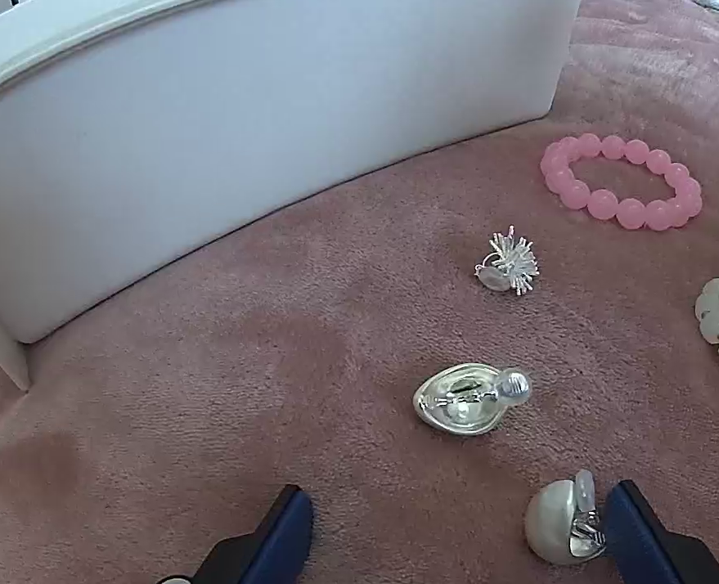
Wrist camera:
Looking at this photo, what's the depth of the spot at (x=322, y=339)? ~14.3 cm
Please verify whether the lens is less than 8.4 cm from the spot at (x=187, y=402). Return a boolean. false
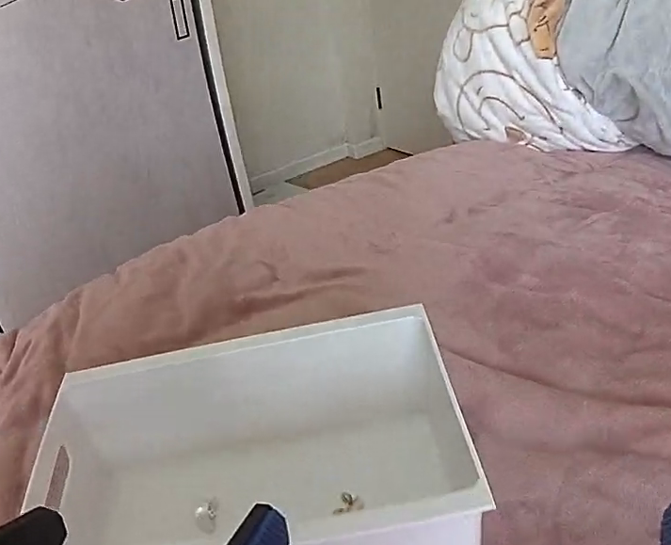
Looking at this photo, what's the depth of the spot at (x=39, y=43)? ~145.2 cm
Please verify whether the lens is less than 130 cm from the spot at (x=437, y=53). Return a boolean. false
